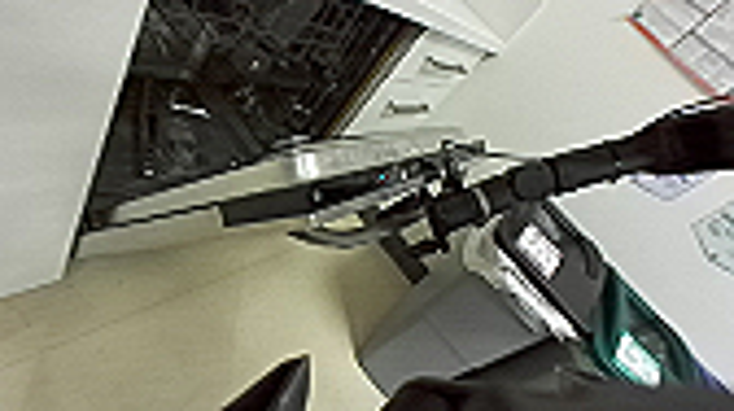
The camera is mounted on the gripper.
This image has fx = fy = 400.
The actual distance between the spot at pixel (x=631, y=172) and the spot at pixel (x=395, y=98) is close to 787mm.
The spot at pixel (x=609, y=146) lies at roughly 596mm from the camera.
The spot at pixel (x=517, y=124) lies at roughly 1432mm from the camera.
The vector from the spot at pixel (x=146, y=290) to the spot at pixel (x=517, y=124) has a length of 1293mm.
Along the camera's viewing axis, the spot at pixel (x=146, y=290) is 1023mm out.
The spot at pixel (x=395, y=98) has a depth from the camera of 1253mm.
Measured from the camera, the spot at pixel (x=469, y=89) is 1477mm away.
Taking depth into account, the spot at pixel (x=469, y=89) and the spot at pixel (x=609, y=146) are 945mm apart.
